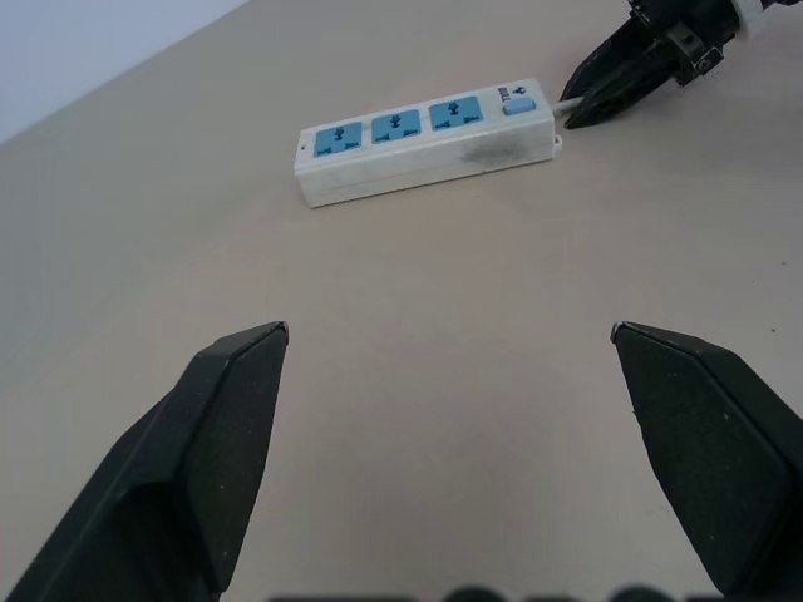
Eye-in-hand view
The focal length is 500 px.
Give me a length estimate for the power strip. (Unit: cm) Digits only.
16.9

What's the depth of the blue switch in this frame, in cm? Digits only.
31.3

